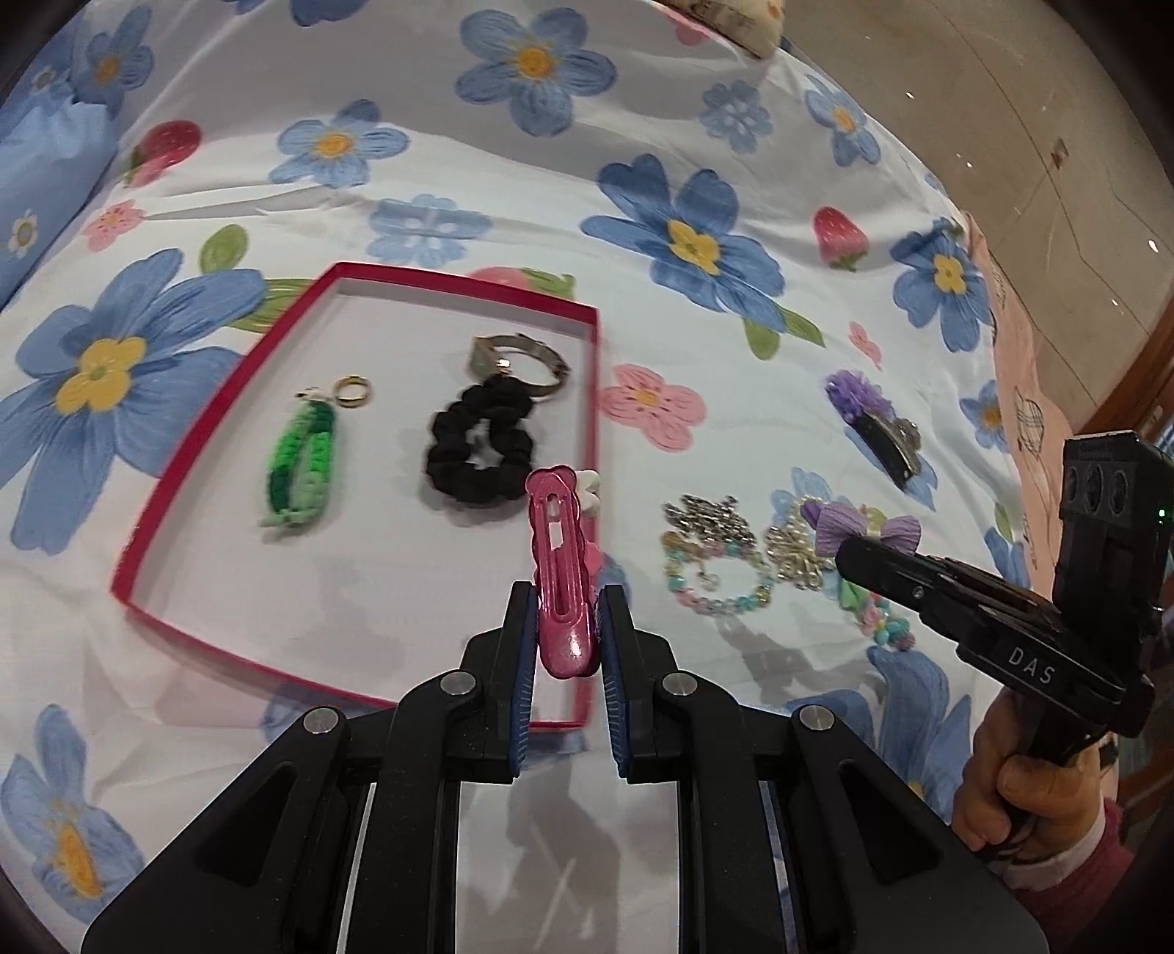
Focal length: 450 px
A gripper closing on the pink hair clip needs an opening of about 14 millimetres.
Seen from the camera, of the red tray and the pink hair clip the further one is the red tray.
Judging from the image, the pink hair clip is about 58 millimetres long.
The camera depth at the floral bedsheet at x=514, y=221 is 380 millimetres.
